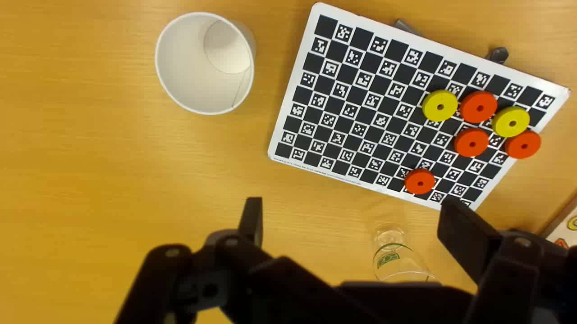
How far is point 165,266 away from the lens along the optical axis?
10.0 centimetres

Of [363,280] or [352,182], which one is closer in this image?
[352,182]

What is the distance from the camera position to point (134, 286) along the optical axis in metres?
0.092

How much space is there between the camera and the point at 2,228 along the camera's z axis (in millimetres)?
563

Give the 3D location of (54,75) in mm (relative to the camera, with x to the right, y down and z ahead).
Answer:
(-298, -112, 419)

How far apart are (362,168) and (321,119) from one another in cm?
9.0

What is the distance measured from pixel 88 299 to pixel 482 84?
75.0 centimetres

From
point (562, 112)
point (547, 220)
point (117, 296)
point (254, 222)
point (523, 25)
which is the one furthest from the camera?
point (117, 296)

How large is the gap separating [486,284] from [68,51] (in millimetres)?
480

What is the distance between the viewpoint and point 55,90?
428 millimetres

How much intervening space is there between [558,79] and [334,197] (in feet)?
0.980

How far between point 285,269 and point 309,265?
474 millimetres

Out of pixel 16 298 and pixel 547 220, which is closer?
pixel 547 220

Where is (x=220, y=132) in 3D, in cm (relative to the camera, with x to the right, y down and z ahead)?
(-9.2, -4.3, 44.0)

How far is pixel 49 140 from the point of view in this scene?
1.530 ft

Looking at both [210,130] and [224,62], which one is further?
[210,130]

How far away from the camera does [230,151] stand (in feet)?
1.489

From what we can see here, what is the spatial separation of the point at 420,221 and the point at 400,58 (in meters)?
0.245

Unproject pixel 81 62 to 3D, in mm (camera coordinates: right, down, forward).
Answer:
(-257, -125, 407)

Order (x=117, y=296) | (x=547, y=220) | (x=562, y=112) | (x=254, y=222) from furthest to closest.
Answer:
(x=117, y=296), (x=547, y=220), (x=562, y=112), (x=254, y=222)

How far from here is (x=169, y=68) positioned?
0.311 metres

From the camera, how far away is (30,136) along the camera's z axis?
0.465 meters

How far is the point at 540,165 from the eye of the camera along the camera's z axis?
42.8cm
